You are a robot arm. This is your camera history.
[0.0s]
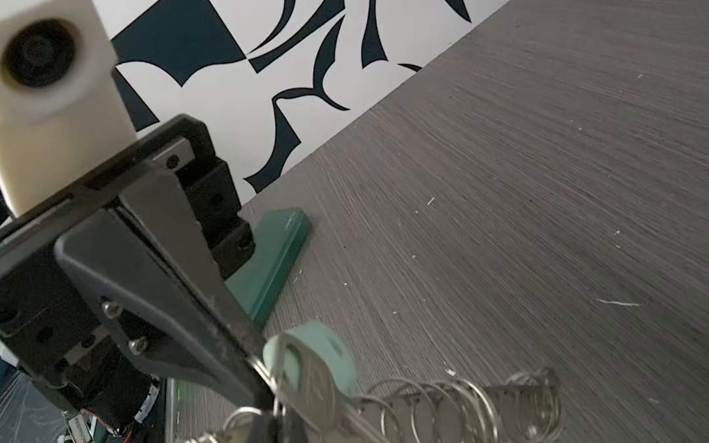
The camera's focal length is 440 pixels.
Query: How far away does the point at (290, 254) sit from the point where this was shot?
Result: 20.2 inches
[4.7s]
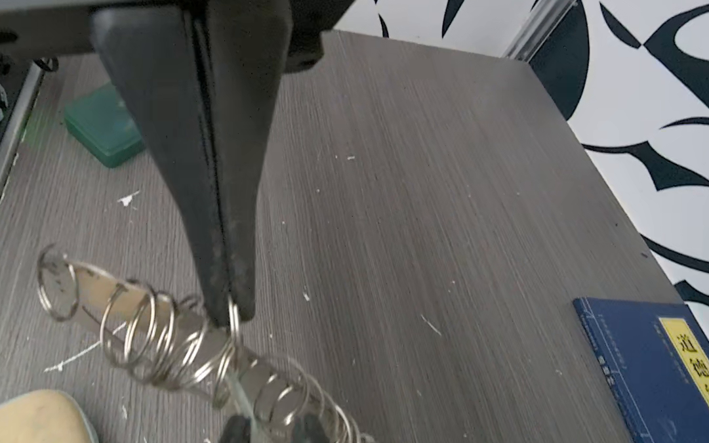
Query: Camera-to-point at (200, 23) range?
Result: 3.8 inches
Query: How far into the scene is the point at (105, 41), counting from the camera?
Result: 3.4 inches
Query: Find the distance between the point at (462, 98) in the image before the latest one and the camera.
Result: 22.5 inches
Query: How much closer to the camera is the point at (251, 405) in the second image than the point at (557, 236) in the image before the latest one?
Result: 10.2 inches
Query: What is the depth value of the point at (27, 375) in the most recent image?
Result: 10.7 inches
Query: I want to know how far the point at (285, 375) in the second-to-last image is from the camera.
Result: 4.5 inches
